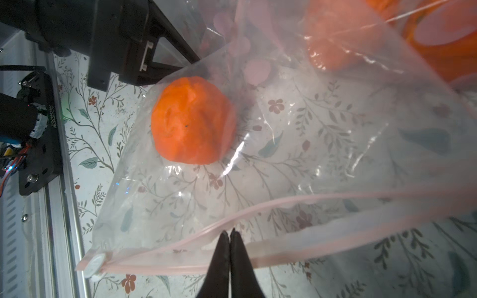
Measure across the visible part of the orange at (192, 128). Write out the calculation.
Actual size ~ 7.0 cm
Edge pixels: (188, 163), (199, 77)
Size in the image = sqrt((199 - 188)**2 + (163 - 77)**2) = 87 px
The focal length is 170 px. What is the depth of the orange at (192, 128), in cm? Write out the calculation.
Depth = focal length * actual size / size in the image = 170 * 7.0 / 87 = 13.7 cm
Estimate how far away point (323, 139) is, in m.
0.153
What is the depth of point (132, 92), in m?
0.235
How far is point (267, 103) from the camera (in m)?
0.175
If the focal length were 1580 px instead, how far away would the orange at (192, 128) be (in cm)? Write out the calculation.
Depth = focal length * actual size / size in the image = 1580 * 7.0 / 87 = 127.1 cm
